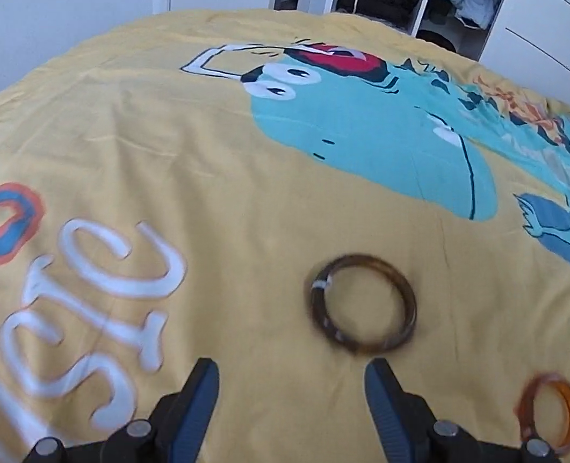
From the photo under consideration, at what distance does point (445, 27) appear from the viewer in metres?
1.381

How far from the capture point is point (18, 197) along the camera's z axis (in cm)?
23.4

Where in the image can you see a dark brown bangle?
(362,304)

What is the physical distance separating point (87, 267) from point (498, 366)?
1.019 feet

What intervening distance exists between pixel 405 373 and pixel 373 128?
0.292 metres

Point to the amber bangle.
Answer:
(551, 413)

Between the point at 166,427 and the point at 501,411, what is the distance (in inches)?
8.90

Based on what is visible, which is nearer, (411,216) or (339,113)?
(411,216)

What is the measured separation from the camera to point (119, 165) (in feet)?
0.883

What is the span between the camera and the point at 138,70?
43.3cm

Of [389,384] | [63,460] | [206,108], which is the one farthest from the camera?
[206,108]

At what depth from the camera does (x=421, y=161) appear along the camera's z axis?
0.350 meters

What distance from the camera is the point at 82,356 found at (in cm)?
16.1

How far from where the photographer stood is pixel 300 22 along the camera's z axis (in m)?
0.758

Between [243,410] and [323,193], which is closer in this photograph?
[243,410]

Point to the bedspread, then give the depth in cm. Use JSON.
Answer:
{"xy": [243, 196], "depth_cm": 26.9}

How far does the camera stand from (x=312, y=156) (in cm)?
31.7

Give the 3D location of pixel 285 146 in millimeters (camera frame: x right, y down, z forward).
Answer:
(0, -85, 322)

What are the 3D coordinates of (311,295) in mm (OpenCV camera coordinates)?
(17, 42, 216)

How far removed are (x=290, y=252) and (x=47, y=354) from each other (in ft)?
0.599
